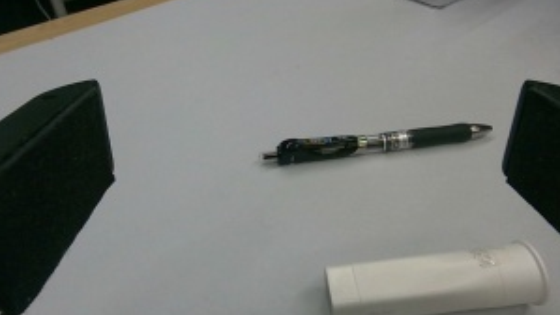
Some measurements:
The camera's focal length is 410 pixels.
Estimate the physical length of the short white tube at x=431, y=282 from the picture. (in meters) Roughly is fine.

0.09 m

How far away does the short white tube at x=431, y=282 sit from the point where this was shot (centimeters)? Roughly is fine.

17 cm

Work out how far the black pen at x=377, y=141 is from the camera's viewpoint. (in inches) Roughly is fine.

10 in

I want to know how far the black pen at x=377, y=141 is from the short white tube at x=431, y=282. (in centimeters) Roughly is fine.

10 cm

